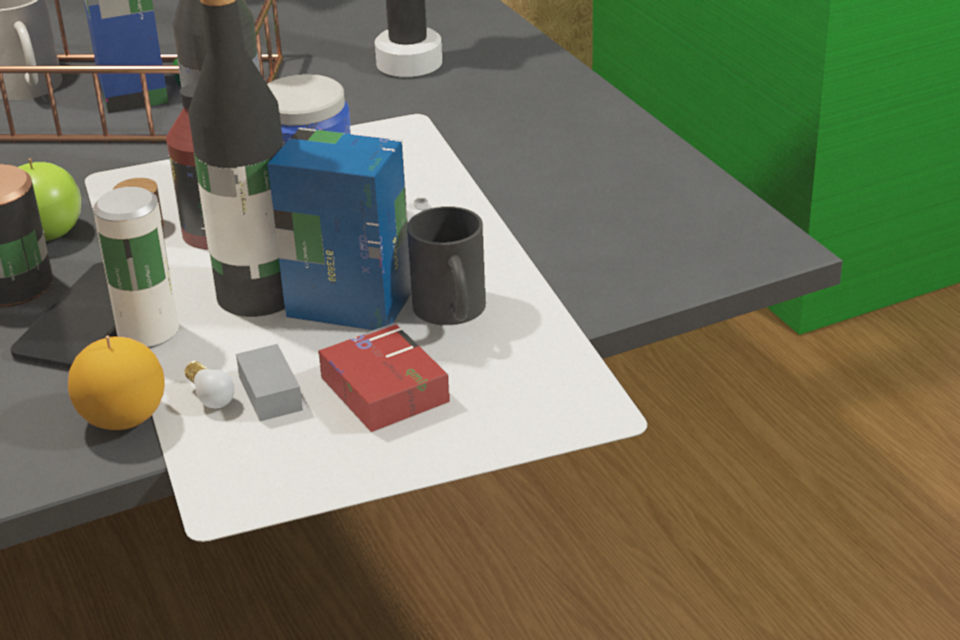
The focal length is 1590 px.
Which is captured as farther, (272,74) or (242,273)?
(272,74)

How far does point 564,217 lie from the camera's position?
5.054 feet

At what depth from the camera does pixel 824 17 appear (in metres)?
2.138

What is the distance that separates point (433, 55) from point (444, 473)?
71.9cm

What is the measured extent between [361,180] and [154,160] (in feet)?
1.447

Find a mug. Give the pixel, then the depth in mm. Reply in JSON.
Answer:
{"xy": [447, 266], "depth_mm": 1356}

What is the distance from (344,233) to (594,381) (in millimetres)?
243

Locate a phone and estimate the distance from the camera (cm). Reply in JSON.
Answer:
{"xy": [70, 322], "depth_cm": 140.0}

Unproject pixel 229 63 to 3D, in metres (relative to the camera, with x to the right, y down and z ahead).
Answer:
(-0.204, -0.209, 1.299)

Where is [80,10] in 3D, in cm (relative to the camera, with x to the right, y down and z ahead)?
(-50.4, -39.0, 201.0)

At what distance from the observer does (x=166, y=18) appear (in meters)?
1.979

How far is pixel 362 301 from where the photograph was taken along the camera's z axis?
1373 mm

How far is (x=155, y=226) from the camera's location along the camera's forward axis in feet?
4.342

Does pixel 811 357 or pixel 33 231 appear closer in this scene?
pixel 33 231

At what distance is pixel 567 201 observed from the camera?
61.66 inches

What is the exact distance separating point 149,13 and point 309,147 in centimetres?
46.8

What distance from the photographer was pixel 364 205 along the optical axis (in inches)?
51.83

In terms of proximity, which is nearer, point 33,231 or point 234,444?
point 234,444

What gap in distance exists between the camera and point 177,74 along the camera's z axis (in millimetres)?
1810
